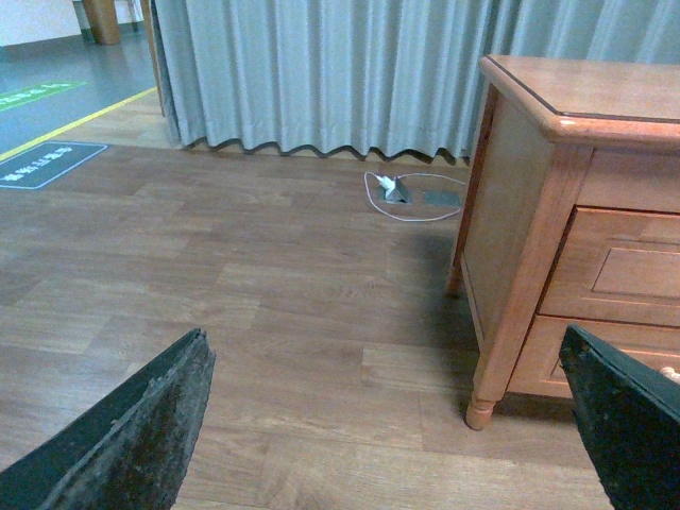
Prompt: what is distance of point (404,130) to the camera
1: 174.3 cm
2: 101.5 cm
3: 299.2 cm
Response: 1

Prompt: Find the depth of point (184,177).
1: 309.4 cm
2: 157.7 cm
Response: 2

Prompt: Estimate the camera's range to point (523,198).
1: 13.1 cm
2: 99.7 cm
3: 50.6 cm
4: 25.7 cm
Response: 3

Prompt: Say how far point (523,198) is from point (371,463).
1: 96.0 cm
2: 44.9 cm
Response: 2

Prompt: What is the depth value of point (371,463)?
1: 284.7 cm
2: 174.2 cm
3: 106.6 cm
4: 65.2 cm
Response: 4

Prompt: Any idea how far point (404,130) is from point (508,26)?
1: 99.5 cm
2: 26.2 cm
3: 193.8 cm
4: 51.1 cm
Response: 4

